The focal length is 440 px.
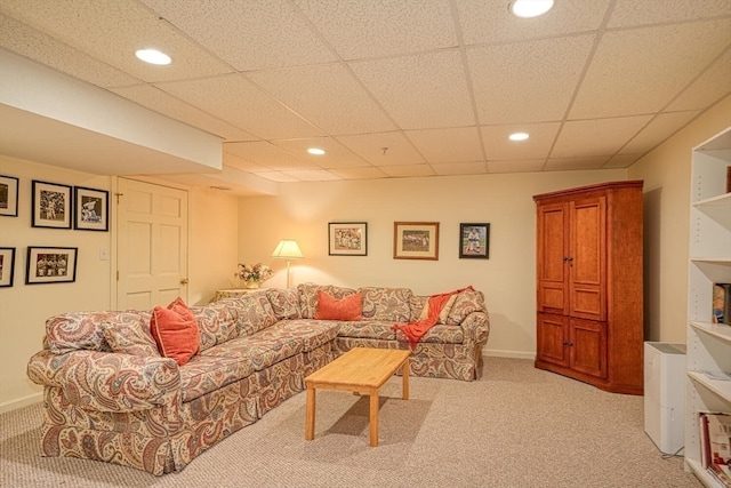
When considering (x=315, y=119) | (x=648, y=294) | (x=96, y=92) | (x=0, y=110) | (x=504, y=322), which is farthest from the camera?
(x=504, y=322)

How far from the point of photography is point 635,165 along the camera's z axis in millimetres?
4816

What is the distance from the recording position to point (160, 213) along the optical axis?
5031 millimetres

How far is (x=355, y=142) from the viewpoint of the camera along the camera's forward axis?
4027 mm

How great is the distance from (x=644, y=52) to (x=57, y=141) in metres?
3.58

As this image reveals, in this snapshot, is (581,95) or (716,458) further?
(581,95)

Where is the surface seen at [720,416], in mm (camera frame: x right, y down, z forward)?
(1962, 954, 2426)

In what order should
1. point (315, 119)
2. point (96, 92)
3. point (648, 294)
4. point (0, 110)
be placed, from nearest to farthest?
point (0, 110) < point (96, 92) < point (315, 119) < point (648, 294)

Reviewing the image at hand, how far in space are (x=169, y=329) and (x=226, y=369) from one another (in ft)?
1.83

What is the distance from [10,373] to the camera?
3.58 meters

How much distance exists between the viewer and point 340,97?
287 cm

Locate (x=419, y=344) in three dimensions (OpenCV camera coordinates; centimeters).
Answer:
(57, 106, 462)

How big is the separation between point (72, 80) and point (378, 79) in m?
1.80

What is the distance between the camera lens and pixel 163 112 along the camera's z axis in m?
3.22

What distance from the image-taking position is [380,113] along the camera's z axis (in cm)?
320

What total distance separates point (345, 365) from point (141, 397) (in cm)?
147

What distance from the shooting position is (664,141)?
3.89 metres

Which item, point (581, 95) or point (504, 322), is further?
point (504, 322)

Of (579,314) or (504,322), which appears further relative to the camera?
(504,322)

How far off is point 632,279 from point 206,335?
12.7 feet

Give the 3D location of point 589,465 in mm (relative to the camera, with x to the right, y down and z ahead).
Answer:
(1359, 1341, 2654)

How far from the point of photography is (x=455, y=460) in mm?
2725

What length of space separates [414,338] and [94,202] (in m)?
3.44
